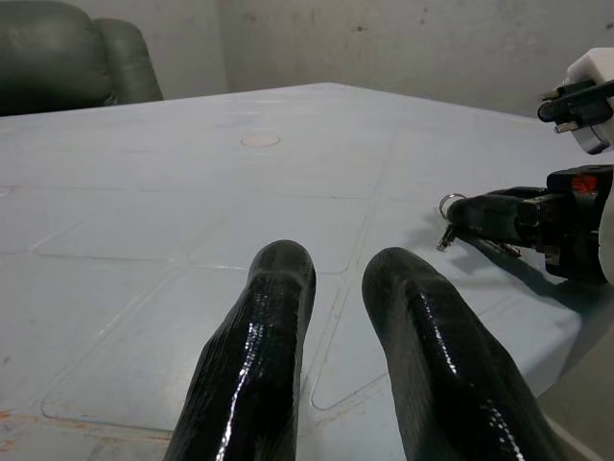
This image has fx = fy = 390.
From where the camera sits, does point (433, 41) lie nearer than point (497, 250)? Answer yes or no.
no
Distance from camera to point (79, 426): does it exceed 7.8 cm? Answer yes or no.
yes
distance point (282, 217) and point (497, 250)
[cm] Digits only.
15
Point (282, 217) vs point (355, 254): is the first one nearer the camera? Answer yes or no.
no
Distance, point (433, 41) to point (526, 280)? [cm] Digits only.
77
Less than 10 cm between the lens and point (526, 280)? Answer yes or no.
no
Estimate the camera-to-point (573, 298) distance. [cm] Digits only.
21
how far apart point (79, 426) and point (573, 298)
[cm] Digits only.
24
